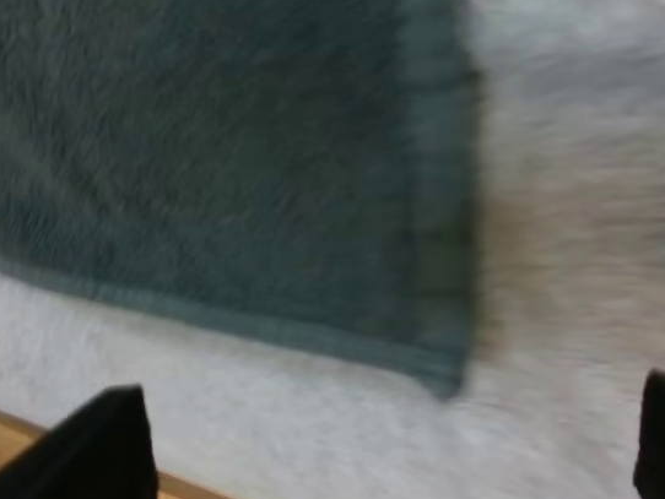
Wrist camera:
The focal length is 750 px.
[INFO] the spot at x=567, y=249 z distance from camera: 15.5 cm
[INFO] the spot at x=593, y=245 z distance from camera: 15.2 cm
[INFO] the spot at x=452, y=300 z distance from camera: 18.0 cm
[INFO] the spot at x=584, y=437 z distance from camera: 17.2 cm
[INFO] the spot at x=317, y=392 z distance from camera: 21.8 cm
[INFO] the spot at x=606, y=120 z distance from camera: 14.4 cm
